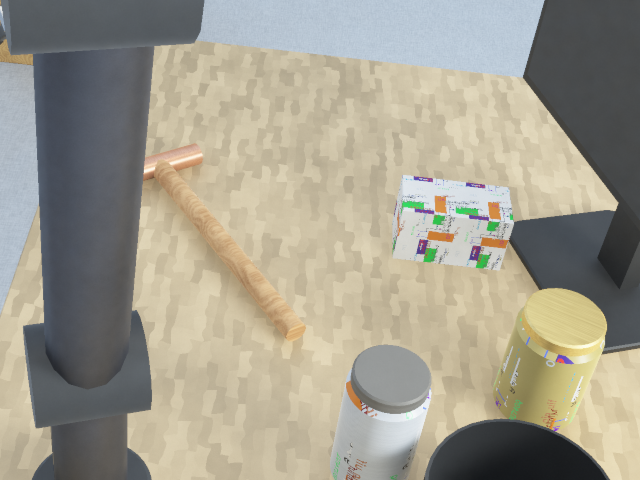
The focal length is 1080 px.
Query: Which is the far one, the box at [451, 222] or the jar at [550, 358]?
Result: I'd go with the box.
Query: Quick one: depth of the hammer at [219, 236]?
Result: It's 1.23 m away.
Query: How far apart are the box at [451, 222] and the jar at [550, 358] in real space, point to point?
Result: Estimated: 0.25 m.
Query: Seen from the camera, which is farther off, the spot at pixel [442, 138] or the spot at pixel [627, 113]?
Result: It would be the spot at pixel [442, 138].
Query: How far into the scene is the spot at pixel [221, 268], counting from the camera?
Result: 1.22 m.
Query: How much distance lies between the hammer at [219, 236] and the spot at pixel [267, 207], point to point?
Result: I'd say 0.11 m.
